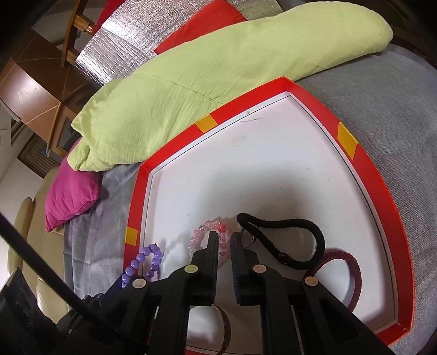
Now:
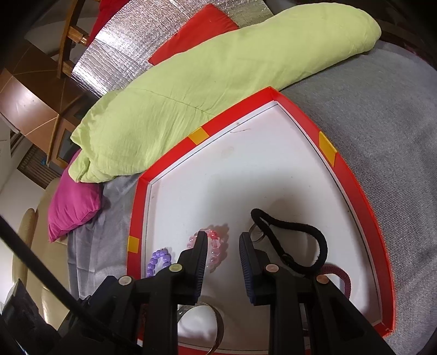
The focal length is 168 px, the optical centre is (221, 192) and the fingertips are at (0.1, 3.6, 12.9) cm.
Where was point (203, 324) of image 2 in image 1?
[206, 325]
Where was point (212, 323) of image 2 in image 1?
[216, 324]
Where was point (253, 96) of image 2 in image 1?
[266, 85]
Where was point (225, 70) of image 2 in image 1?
[238, 59]
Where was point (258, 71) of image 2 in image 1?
[272, 62]
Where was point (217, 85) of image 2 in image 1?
[229, 73]
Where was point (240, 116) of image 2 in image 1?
[251, 105]
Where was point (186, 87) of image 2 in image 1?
[195, 73]
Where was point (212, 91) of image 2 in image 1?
[222, 79]
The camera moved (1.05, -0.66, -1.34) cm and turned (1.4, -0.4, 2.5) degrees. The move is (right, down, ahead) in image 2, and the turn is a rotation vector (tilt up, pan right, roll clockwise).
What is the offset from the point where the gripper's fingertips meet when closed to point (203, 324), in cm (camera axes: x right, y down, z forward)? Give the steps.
In image 1: (206, 325)
Lens distortion: too large to triangulate
Depth ≈ 12.3 cm
Right of the camera ≈ -1.7 cm
Down from the camera ≈ 12.6 cm
Offset = (right, down, depth) − fingertips = (-1.7, 12.6, 12.3) − (0.1, 3.6, 12.9) = (-1.8, 9.0, -0.6) cm
Is that point where the fingertips would close? no
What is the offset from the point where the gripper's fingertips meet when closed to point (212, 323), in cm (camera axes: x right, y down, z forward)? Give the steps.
In image 1: (216, 324)
Lens distortion: too large to triangulate
Depth ≈ 11.9 cm
Right of the camera ≈ -0.8 cm
Down from the camera ≈ 12.0 cm
Offset = (right, down, depth) − fingertips = (-0.8, 12.0, 11.9) − (0.1, 3.6, 12.9) = (-0.9, 8.4, -1.0) cm
Is that point where the fingertips would close? no
